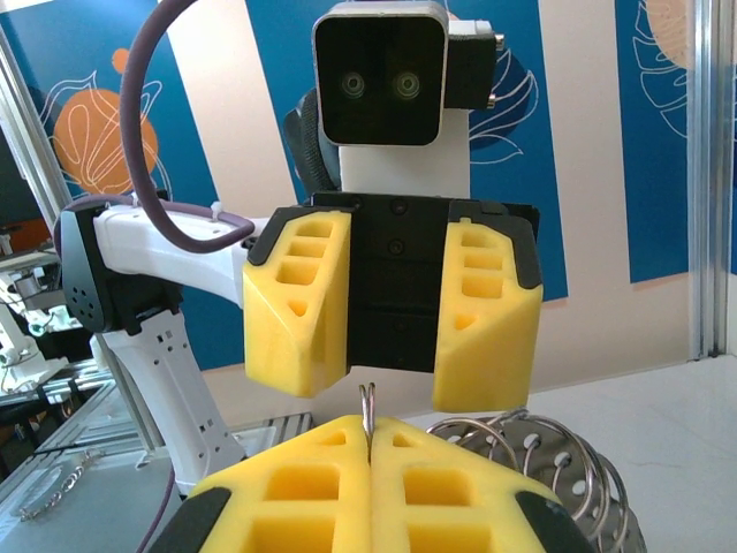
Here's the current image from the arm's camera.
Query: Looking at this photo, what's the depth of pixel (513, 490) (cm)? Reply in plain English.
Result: 6.3 cm.
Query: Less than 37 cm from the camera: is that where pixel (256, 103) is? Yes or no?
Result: No
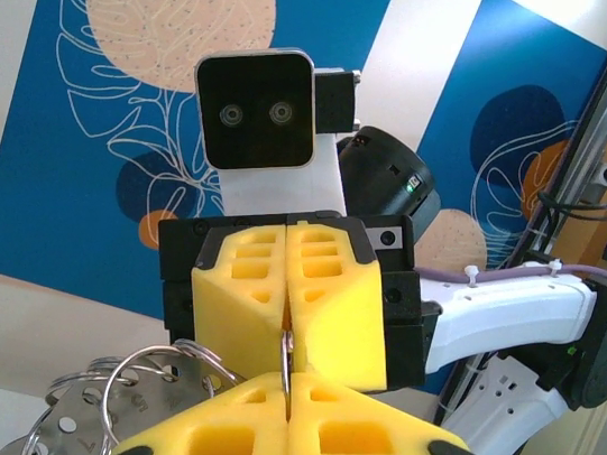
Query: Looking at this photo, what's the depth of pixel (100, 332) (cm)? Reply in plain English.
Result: 64.2 cm.
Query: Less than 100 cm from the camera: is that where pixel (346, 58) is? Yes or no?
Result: Yes
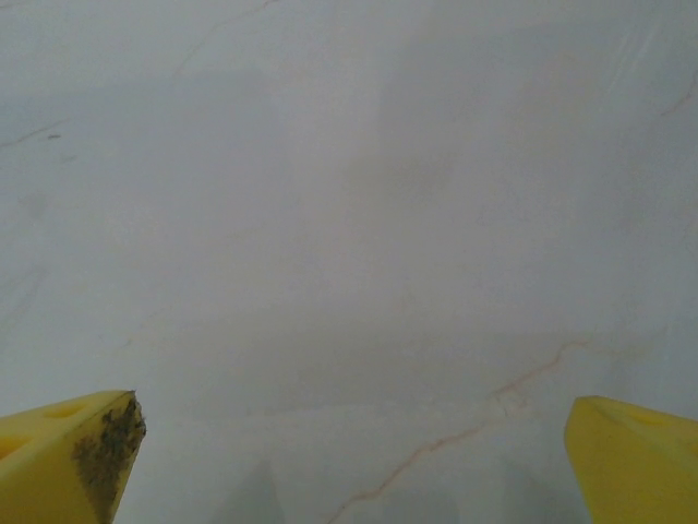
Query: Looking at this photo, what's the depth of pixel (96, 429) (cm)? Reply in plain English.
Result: 8.0 cm.
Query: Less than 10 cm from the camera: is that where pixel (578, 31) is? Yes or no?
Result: No
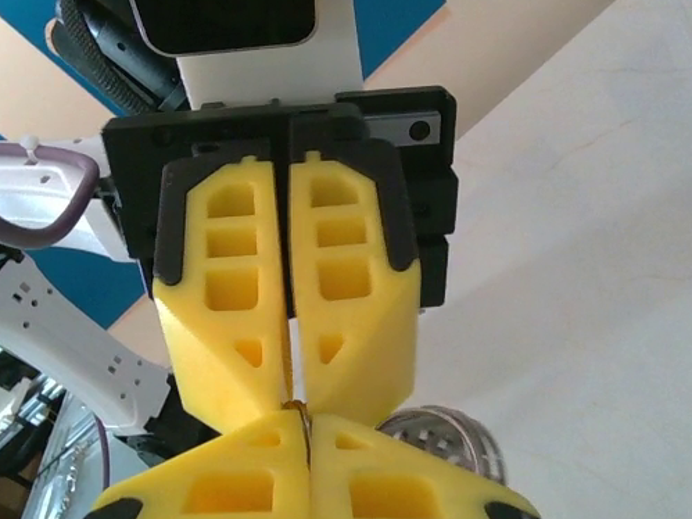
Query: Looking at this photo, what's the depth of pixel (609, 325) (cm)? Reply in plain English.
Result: 42.2 cm.
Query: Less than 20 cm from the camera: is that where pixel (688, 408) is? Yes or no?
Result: No
